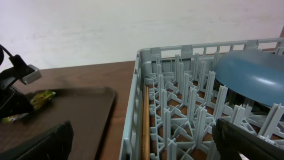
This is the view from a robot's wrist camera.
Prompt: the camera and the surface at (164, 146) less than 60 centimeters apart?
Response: Yes

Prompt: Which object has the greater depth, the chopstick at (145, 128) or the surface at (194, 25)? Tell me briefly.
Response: The more distant is the surface at (194, 25).

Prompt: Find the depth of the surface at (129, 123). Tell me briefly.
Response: I'd say 18.6 centimeters.

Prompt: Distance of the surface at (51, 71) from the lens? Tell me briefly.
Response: Approximately 60.5 centimeters.

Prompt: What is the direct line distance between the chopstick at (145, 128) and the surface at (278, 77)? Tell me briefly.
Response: The distance is about 23.6 centimeters.

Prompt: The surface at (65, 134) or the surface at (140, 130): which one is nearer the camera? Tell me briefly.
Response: Pretty sure it's the surface at (65, 134).

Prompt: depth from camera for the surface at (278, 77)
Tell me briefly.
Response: Looks like 22.9 centimeters.

